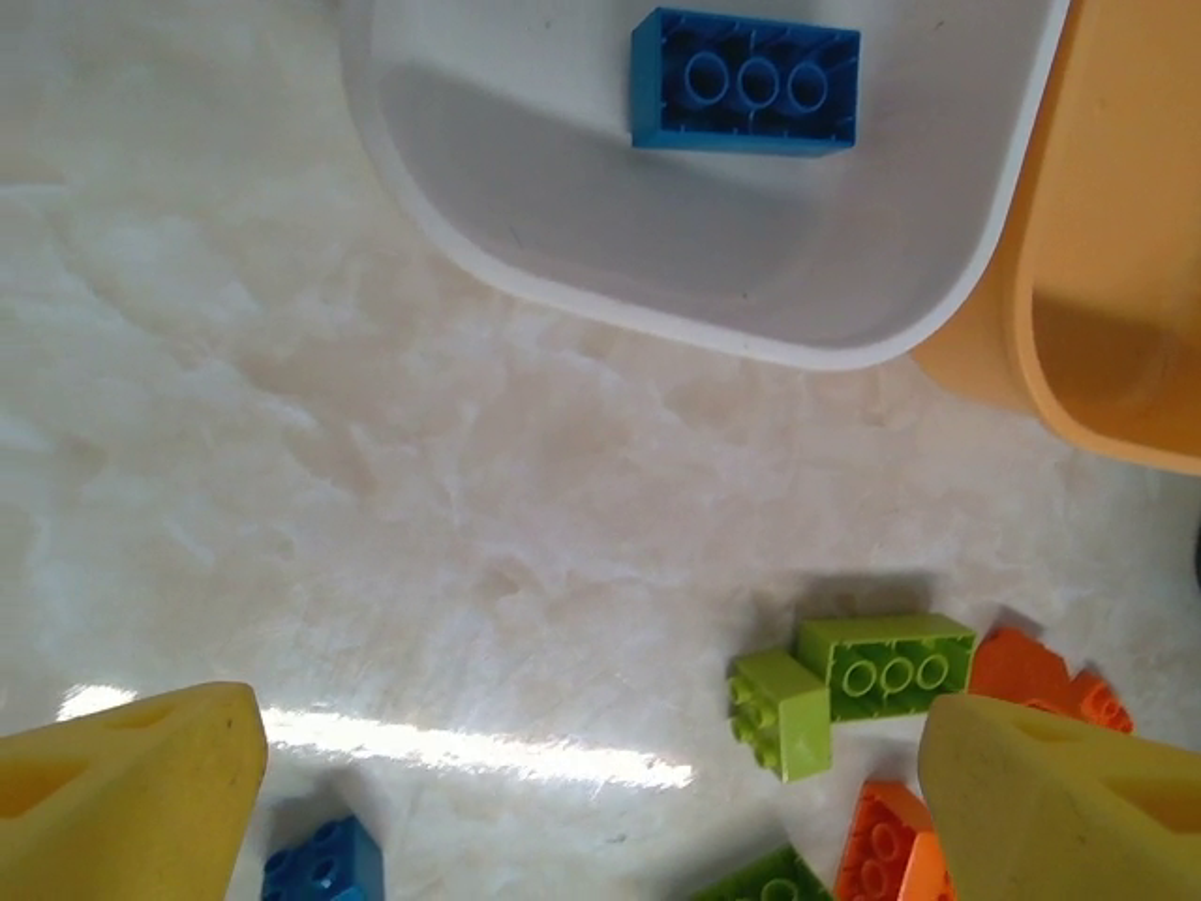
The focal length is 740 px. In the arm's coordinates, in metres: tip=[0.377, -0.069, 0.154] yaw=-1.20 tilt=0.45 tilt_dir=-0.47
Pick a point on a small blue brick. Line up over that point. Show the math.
Small blue brick: pixel (334, 864)
Spot straight below the gripper: (437, 497)
Gap right in the image ~ -0.035 m
Gap up in the image ~ -0.101 m
Image right, in the arm's axes = (cos(yaw), sin(yaw)) = (cos(-1.20), sin(-1.20)) = (0.362, -0.932)
Image up, in the arm's axes = (-sin(yaw), cos(yaw)) = (0.932, 0.362)
Move = gap right * image right + gap up * image up = -0.035 * (0.362, -0.932) + (-0.101) * (0.932, 0.362) = (-0.107, -0.004) m
Goal = tip + move = (0.377, -0.069) + (-0.107, -0.004) = (0.270, -0.073) m
Distance to move = sqrt((-0.107)**2 + (-0.004)**2) = 0.107 m
Lined up already (within 0.02 m)? 0.107 >= 0.02, so no
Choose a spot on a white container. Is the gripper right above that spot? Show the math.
White container: pixel (815, 263)
Spot straight below the gripper: (437, 497)
Gap right in the image ~ 0.118 m
Gap up in the image ~ 0.072 m
Image right, in the arm's axes = (cos(yaw), sin(yaw)) = (cos(-1.20), sin(-1.20)) = (0.362, -0.932)
Image up, in the arm's axes = (-sin(yaw), cos(yaw)) = (0.932, 0.362)
Move = gap right * image right + gap up * image up = 0.118 * (0.362, -0.932) + 0.072 * (0.932, 0.362) = (0.110, -0.084) m
Goal = tip + move = (0.377, -0.069) + (0.110, -0.084) = (0.487, -0.153) m
Distance to move = sqrt(0.110**2 + (-0.084)**2) = 0.138 m
Lined up (within 0.02 m)? 0.138 >= 0.02, so no
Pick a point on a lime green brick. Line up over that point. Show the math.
Lime green brick: pixel (882, 665)
Spot straight below the gripper: (437, 497)
Gap right in the image ~ 0.151 m
Gap up in the image ~ -0.065 m
Image right, in the arm's axes = (cos(yaw), sin(yaw)) = (cos(-1.20), sin(-1.20)) = (0.362, -0.932)
Image up, in the arm's axes = (-sin(yaw), cos(yaw)) = (0.932, 0.362)
Move = gap right * image right + gap up * image up = 0.151 * (0.362, -0.932) + (-0.065) * (0.932, 0.362) = (-0.006, -0.164) m
Goal = tip + move = (0.377, -0.069) + (-0.006, -0.164) = (0.371, -0.233) m
Distance to move = sqrt((-0.006)**2 + (-0.164)**2) = 0.164 m
Lined up already (within 0.02 m)? 0.164 >= 0.02, so no
